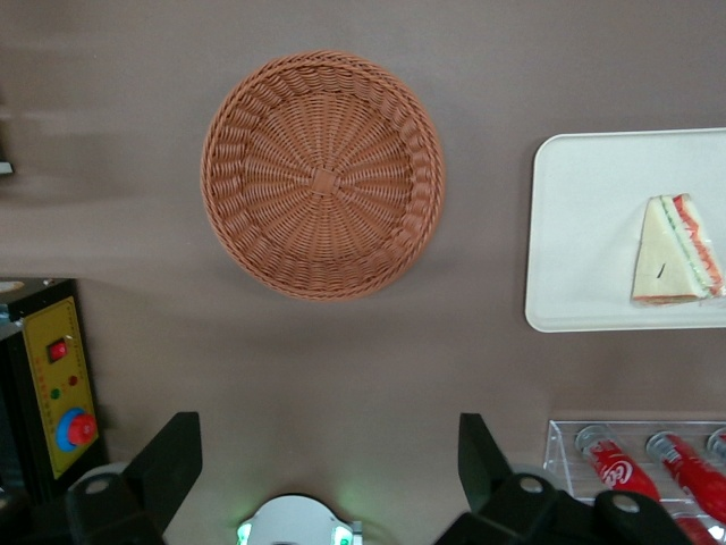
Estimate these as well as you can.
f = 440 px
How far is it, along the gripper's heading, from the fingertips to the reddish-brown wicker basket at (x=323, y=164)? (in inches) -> 16.6 in
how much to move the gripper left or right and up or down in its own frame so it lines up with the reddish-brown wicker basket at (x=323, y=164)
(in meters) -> left by 0.039 m; up by 0.129 m
